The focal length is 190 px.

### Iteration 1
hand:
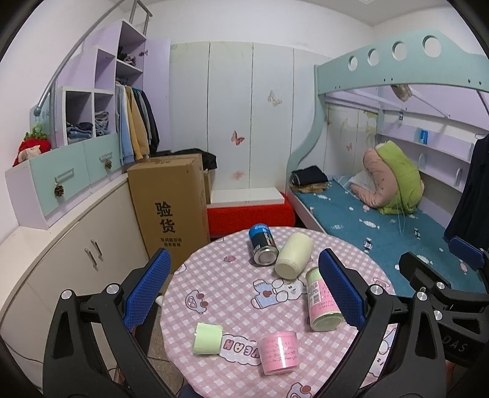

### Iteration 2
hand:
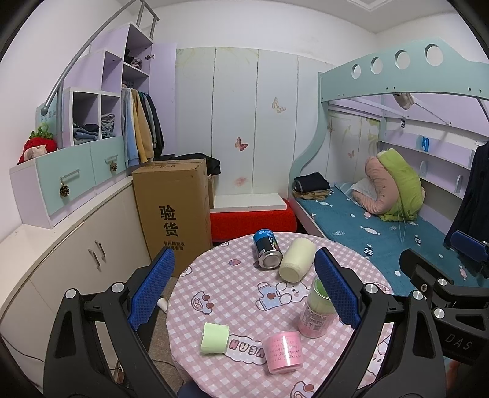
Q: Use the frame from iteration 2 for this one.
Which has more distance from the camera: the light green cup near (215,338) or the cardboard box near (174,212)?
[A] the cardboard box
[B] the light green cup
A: [A]
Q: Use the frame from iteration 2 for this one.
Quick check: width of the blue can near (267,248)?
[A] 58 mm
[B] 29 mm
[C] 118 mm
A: [A]
